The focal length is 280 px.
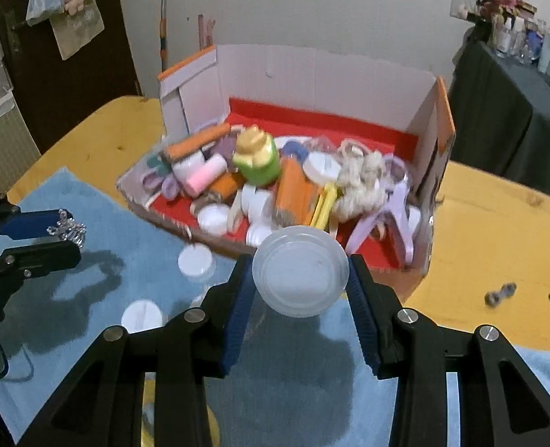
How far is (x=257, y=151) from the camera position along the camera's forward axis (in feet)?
0.703

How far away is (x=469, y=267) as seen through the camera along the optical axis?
21.3cm

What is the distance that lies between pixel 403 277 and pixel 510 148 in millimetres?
508

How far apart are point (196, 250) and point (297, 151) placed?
141mm

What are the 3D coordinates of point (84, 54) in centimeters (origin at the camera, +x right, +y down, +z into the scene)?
(-107.9, -86.6, 105.4)

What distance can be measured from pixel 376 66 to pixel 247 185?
0.188m

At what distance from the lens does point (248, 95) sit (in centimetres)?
34.2

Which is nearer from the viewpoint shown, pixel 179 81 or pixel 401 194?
pixel 401 194

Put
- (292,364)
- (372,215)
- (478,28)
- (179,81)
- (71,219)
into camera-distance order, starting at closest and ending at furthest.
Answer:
(71,219)
(292,364)
(372,215)
(179,81)
(478,28)

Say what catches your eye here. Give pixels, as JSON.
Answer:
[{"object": "clear round lid", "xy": [300, 271]}]

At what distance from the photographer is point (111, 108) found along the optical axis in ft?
1.542

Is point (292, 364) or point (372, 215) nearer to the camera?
point (292, 364)

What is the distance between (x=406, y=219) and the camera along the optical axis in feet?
0.657

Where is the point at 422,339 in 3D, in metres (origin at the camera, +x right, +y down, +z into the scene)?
(0.040, 0.034, 0.066)

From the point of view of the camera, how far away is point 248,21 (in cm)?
101.3

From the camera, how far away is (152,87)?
1.526 meters

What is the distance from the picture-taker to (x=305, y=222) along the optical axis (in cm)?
21.9

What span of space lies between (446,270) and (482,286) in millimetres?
40
